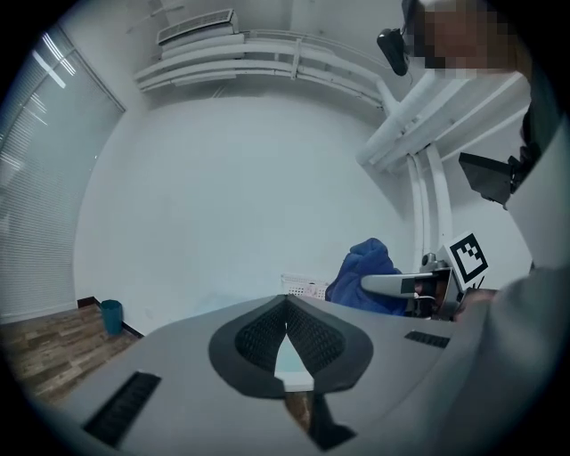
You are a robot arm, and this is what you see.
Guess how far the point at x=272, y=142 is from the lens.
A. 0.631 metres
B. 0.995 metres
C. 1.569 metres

B.

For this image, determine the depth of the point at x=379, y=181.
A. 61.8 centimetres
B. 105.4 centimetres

B.

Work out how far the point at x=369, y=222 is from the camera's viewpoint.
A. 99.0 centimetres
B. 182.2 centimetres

A.

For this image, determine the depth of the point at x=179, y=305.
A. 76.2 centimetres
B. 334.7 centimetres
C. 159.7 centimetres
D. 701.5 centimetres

A.

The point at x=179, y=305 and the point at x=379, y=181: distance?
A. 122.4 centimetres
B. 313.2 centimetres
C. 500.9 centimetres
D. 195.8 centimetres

D.

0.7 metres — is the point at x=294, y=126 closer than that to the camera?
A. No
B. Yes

A.

